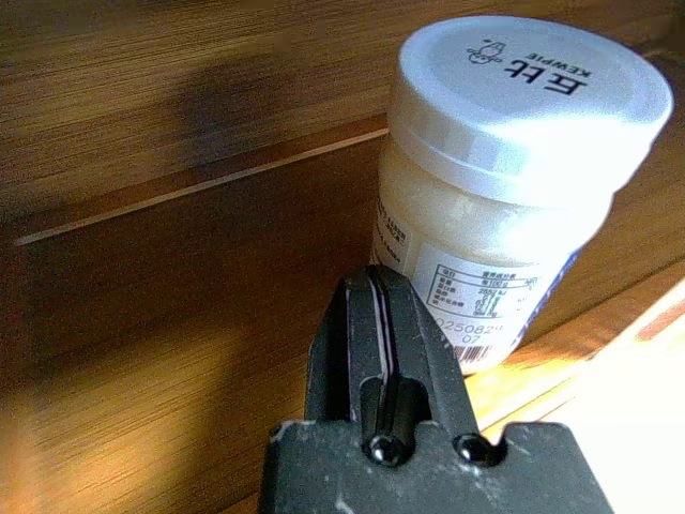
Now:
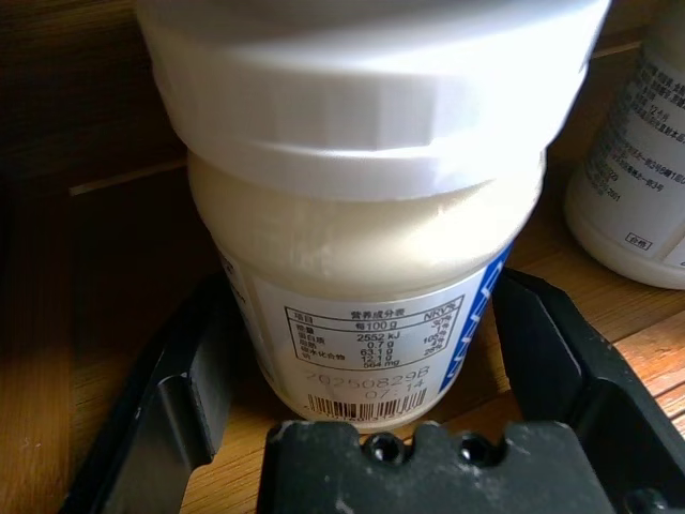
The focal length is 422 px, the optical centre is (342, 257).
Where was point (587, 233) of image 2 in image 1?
hidden
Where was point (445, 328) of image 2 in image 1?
moved
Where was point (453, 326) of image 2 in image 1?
moved
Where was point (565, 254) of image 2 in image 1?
hidden
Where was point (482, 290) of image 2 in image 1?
on the gripper
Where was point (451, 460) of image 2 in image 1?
on the gripper
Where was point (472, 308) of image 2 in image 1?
on the gripper
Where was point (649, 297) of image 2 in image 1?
hidden
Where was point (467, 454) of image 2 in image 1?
on the gripper
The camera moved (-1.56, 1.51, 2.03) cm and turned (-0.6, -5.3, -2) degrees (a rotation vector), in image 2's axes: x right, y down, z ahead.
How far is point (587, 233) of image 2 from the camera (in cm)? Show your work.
In image 1: hidden, so can't triangulate
Depth by eye ≈ 12.7 cm
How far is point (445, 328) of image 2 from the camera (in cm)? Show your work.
In image 1: it moved, so can't triangulate
Depth by eye ≈ 7.2 cm
